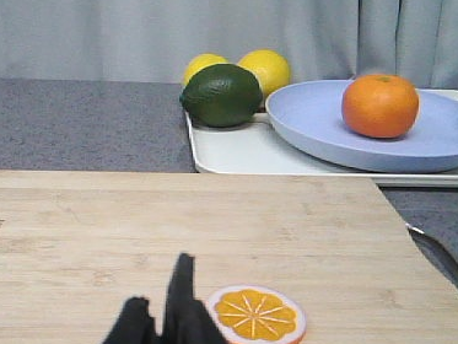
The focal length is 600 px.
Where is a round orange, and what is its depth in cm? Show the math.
Position in the image: (381, 103)
Edges: (377, 136), (383, 73)
Span in the image = sqrt((383 - 377)**2 + (136 - 73)**2) = 63 px
True span ~ 6.6 cm
Depth = focal length * true span / span in the image = 600 * 6.6 / 63 = 62.9 cm
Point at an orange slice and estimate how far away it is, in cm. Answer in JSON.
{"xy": [256, 317], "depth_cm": 34.3}
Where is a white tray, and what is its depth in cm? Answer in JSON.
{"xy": [249, 149], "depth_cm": 61.7}
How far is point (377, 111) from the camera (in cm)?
59.8
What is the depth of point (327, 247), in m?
0.421
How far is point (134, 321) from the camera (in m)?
0.108
